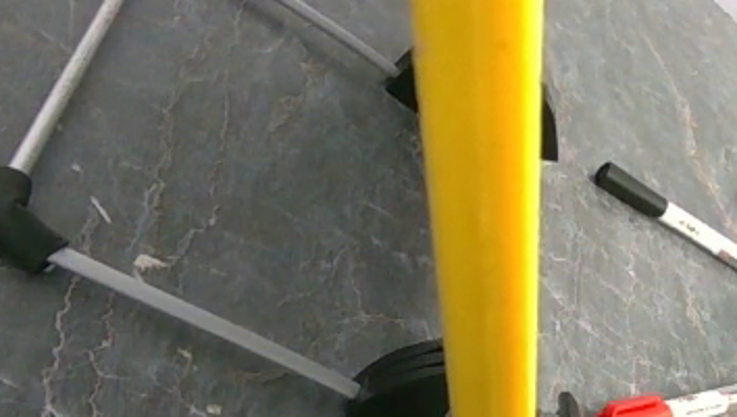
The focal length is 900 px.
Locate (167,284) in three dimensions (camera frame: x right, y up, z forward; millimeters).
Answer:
(-49, -20, 237)

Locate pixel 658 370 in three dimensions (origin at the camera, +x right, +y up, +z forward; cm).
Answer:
(11.7, -6.5, 34.9)

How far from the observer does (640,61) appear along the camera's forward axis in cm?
54.6

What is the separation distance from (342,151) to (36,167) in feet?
0.343

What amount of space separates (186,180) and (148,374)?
0.064m

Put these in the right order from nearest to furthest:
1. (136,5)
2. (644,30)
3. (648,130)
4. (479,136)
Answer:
1. (479,136)
2. (136,5)
3. (648,130)
4. (644,30)

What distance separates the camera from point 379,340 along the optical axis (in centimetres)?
26.9

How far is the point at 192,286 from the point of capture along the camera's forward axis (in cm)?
24.1

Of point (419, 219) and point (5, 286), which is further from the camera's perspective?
point (419, 219)

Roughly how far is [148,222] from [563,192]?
199 millimetres

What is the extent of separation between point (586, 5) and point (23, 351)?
1.382 feet

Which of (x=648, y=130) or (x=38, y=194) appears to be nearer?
(x=38, y=194)

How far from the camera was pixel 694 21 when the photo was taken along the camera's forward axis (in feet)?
2.200

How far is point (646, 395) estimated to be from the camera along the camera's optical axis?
333mm

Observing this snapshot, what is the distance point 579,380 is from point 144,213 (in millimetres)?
159

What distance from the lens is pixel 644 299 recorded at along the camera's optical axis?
375 mm

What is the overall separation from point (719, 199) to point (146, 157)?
0.348m

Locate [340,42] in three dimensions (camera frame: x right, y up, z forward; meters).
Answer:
(-0.009, 0.061, 0.352)

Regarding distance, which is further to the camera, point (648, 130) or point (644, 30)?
point (644, 30)

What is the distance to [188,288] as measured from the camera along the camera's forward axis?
24.0 cm

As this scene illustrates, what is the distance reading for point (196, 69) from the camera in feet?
0.964

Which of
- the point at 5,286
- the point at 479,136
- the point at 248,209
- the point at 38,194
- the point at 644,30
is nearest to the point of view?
the point at 479,136

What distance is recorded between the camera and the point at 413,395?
9.40 inches
